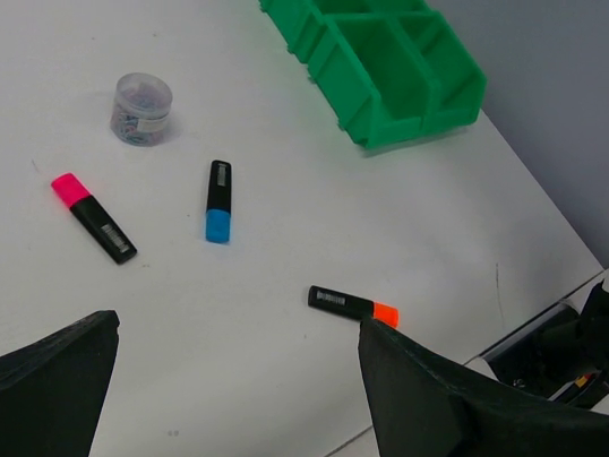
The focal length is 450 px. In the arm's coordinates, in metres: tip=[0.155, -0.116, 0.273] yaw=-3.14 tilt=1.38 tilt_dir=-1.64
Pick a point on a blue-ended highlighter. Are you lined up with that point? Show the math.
Blue-ended highlighter: at (220, 184)
Going straight down, the gripper lands at: (139, 434)
Error right in the picture ~ 0.052 m
Error up in the picture ~ 0.264 m
Picture right, in the arm's axes = (cos(yaw), sin(yaw)) = (cos(-3.14), sin(-3.14)) = (-1.000, -0.002)
Picture up, in the arm's axes = (-sin(yaw), cos(yaw)) = (0.002, -1.000)
Move = error right * picture right + error up * picture up = 0.052 * (-1.000, -0.002) + 0.264 * (0.002, -1.000) = (-0.051, -0.264) m
Goal = tip + move = (0.155, -0.116) + (-0.051, -0.264) = (0.104, -0.380) m
Length of the move = sqrt((-0.051)**2 + (-0.264)**2) = 0.269 m
Lined up (within 0.02 m)? 0.269 >= 0.02, so no
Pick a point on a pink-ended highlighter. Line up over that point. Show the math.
Pink-ended highlighter: at (74, 193)
Going straight down, the gripper lands at: (139, 434)
Error right in the picture ~ -0.092 m
Error up in the picture ~ 0.212 m
Picture right, in the arm's axes = (cos(yaw), sin(yaw)) = (cos(-3.14), sin(-3.14)) = (-1.000, -0.002)
Picture up, in the arm's axes = (-sin(yaw), cos(yaw)) = (0.002, -1.000)
Move = error right * picture right + error up * picture up = -0.092 * (-1.000, -0.002) + 0.212 * (0.002, -1.000) = (0.092, -0.212) m
Goal = tip + move = (0.155, -0.116) + (0.092, -0.212) = (0.247, -0.328) m
Length of the move = sqrt(0.092**2 + (-0.212)**2) = 0.231 m
Already lined up (within 0.02 m)? 0.231 >= 0.02, so no
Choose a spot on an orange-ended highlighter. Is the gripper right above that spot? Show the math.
Orange-ended highlighter: at (337, 303)
Going straight down, the gripper lands at: (139, 434)
Error right in the picture ~ 0.189 m
Error up in the picture ~ 0.143 m
Picture right, in the arm's axes = (cos(yaw), sin(yaw)) = (cos(-3.14), sin(-3.14)) = (-1.000, -0.002)
Picture up, in the arm's axes = (-sin(yaw), cos(yaw)) = (0.002, -1.000)
Move = error right * picture right + error up * picture up = 0.189 * (-1.000, -0.002) + 0.143 * (0.002, -1.000) = (-0.189, -0.143) m
Goal = tip + move = (0.155, -0.116) + (-0.189, -0.143) = (-0.034, -0.259) m
Length of the move = sqrt((-0.189)**2 + (-0.143)**2) = 0.237 m
Lined up (within 0.02 m)? 0.237 >= 0.02, so no
